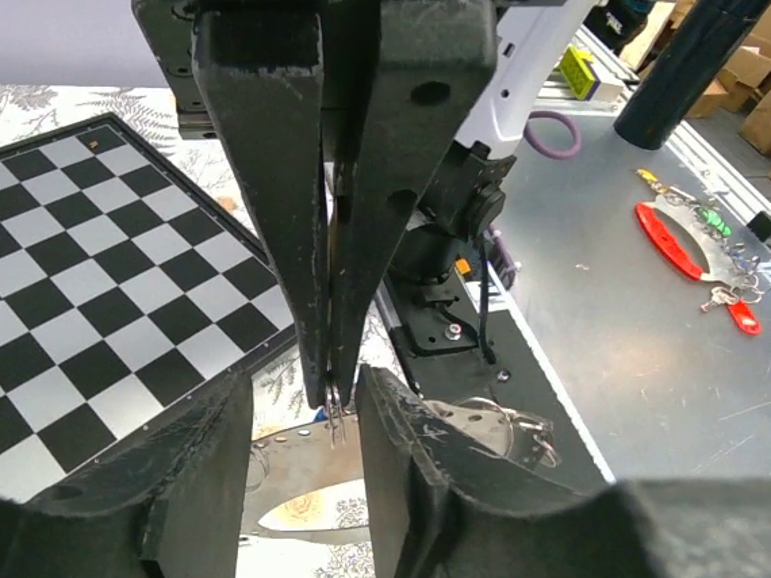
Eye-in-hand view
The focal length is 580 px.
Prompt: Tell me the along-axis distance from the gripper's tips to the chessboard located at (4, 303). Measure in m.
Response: ~0.185m

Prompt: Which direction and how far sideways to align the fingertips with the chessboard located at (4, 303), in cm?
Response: 21.8cm to the left

